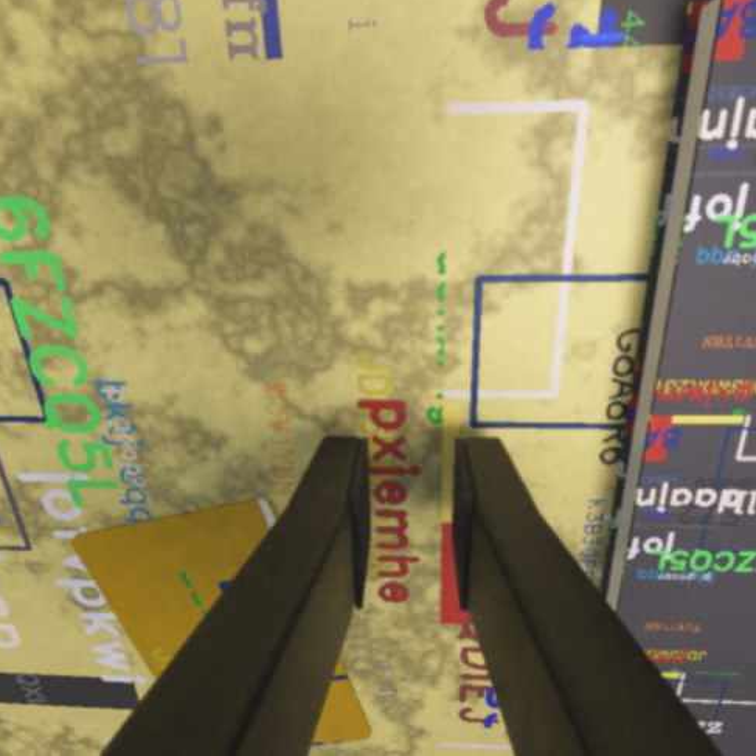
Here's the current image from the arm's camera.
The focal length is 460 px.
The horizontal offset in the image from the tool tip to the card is 5.7 centimetres to the left.
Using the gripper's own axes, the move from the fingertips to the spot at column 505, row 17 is 1.4 centimetres to the right, 8.4 centimetres up and 0.5 centimetres forward.
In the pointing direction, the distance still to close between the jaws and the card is 1.0 centimetres.
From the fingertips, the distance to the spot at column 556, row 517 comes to 3.6 centimetres.
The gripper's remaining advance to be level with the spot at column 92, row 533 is 1.0 centimetres.
